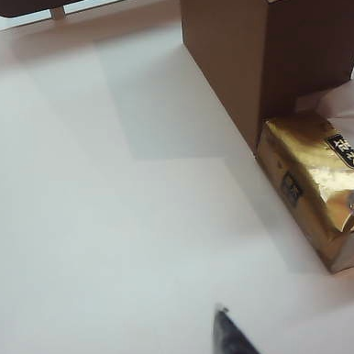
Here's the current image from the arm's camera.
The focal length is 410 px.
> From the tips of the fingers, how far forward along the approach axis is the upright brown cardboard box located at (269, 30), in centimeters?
27.2 cm more.
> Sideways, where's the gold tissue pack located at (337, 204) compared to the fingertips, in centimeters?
16.6 cm right, more or less.
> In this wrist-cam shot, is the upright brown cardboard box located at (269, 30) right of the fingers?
Yep
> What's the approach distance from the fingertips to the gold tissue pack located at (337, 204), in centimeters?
Roughly 20.0 cm.
